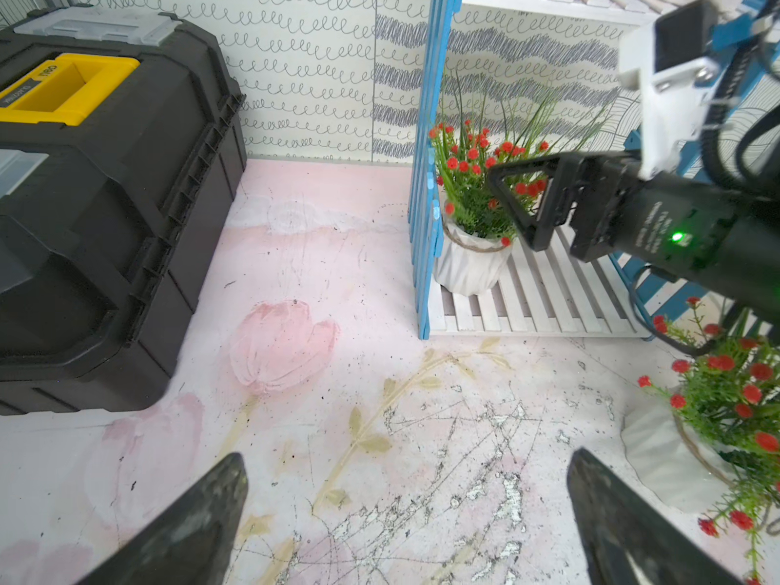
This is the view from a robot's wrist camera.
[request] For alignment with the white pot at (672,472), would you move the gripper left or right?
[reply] Right!
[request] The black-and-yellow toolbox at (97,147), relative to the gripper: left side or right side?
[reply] Left.
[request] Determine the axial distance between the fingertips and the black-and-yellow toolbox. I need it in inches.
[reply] Roughly 8 inches ahead of the tips.
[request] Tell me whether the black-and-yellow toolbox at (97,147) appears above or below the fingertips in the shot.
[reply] The black-and-yellow toolbox at (97,147) appears above the fingertips in the shot.
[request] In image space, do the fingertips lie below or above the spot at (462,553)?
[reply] The fingertips appear above the spot at (462,553) in the shot.
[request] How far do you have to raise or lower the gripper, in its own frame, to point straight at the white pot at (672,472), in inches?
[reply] Looks like 7 inches down.
